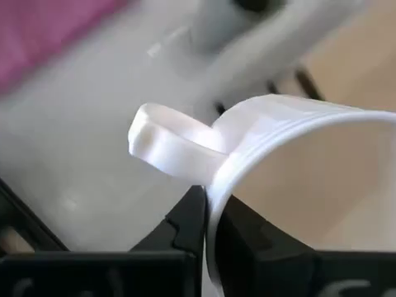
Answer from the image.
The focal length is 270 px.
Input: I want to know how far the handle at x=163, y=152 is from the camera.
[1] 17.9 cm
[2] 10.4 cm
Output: [2] 10.4 cm
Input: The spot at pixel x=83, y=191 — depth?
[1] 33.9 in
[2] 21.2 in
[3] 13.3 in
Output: [3] 13.3 in
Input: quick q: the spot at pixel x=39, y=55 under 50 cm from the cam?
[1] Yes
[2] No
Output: [1] Yes
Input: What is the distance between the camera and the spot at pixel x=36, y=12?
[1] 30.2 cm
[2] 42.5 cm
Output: [1] 30.2 cm
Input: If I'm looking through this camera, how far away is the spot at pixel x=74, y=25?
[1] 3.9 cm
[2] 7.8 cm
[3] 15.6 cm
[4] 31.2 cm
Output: [4] 31.2 cm
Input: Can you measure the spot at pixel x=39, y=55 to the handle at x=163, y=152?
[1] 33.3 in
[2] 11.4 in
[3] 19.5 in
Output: [2] 11.4 in
